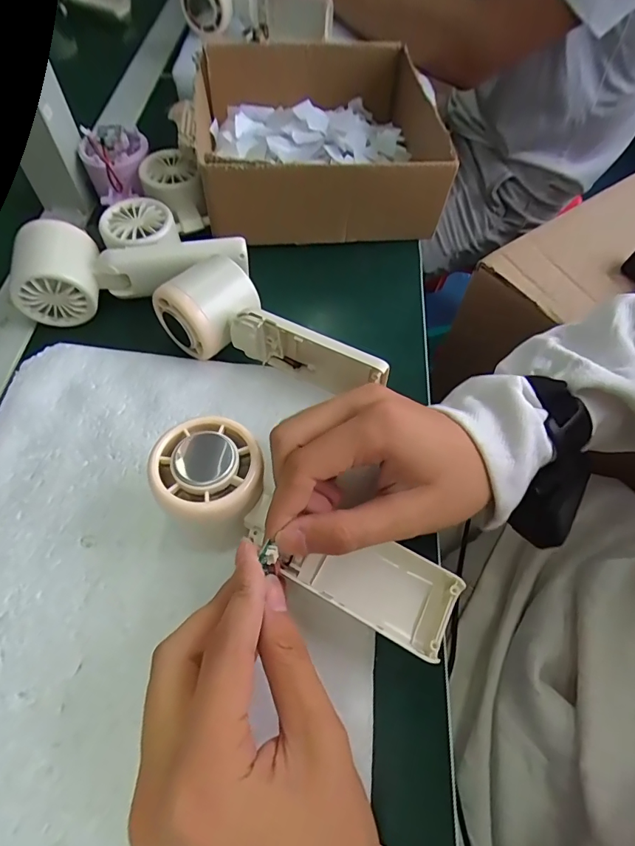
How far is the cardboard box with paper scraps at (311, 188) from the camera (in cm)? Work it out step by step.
Edges: (195, 149), (455, 150)
Actual span ≈ 24.0 cm
Apparent span = √((455 − 195)² + (150 − 149)²) = 260 px
Focal length ≈ 450 px
Distance from the camera = focal length × actual span / apparent span = 450 × 24.0 / 260 = 41.5 cm
